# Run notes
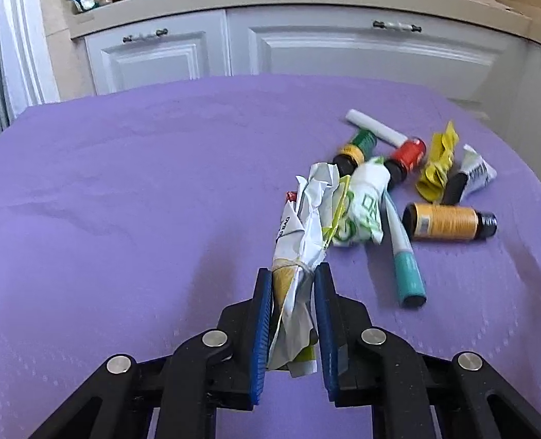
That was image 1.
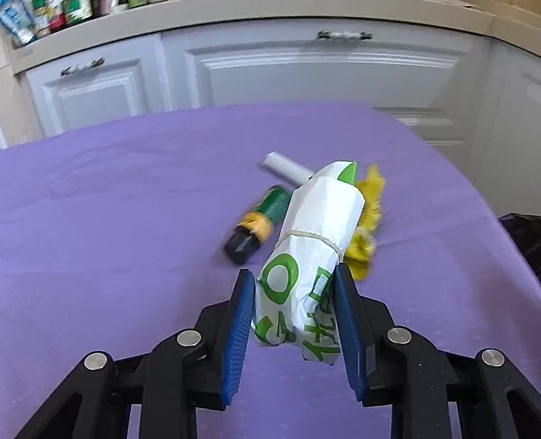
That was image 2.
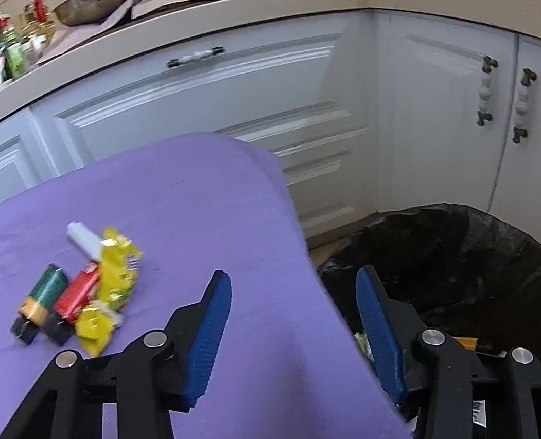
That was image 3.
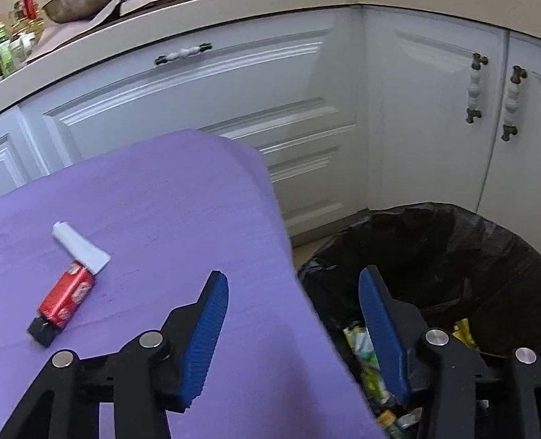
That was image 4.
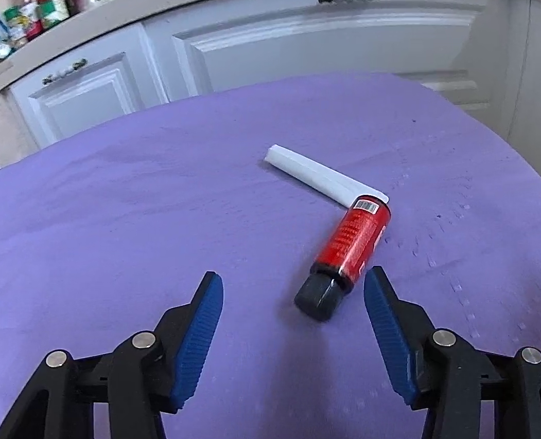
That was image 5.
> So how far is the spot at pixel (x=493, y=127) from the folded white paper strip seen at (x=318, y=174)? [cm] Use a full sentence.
Taking depth into account, the spot at pixel (x=493, y=127) and the folded white paper strip seen at (x=318, y=174) are 75.8 cm apart.
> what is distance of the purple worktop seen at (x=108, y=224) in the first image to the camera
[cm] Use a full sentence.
From the lens, the purple worktop seen at (x=108, y=224) in the first image is about 22.6 cm away.
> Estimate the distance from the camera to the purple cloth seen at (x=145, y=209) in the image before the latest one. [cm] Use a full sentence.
The distance from the camera to the purple cloth seen at (x=145, y=209) in the image before the latest one comes out to 27.5 cm.
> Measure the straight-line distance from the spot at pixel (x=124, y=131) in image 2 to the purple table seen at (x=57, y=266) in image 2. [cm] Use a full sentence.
The purple table seen at (x=57, y=266) in image 2 lies at a distance from the spot at pixel (x=124, y=131) in image 2 of about 24.0 cm.
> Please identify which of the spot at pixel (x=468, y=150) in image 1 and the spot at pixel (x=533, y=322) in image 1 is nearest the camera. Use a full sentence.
Of the spot at pixel (x=468, y=150) in image 1 and the spot at pixel (x=533, y=322) in image 1, the one in front from the camera's view is the spot at pixel (x=533, y=322) in image 1.
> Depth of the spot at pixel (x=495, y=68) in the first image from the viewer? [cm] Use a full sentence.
The camera sees the spot at pixel (x=495, y=68) in the first image at a depth of 60.4 cm.
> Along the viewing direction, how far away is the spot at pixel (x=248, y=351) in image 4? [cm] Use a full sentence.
The range from the camera to the spot at pixel (x=248, y=351) in image 4 is 15.9 cm.
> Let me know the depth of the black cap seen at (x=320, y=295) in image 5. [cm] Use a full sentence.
The z-distance from the camera to the black cap seen at (x=320, y=295) in image 5 is 13.8 cm.
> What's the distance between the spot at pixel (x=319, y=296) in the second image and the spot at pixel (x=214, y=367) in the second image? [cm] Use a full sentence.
Taking depth into account, the spot at pixel (x=319, y=296) in the second image and the spot at pixel (x=214, y=367) in the second image are 5.0 cm apart.
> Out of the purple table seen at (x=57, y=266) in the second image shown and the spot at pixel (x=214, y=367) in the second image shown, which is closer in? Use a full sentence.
Looking at the purple table seen at (x=57, y=266) in the second image shown and the spot at pixel (x=214, y=367) in the second image shown, what sits nearer the lens is the spot at pixel (x=214, y=367) in the second image shown.
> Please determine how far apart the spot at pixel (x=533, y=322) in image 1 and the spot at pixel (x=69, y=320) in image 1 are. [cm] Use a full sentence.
The distance from the spot at pixel (x=533, y=322) in image 1 to the spot at pixel (x=69, y=320) in image 1 is 28.8 cm.
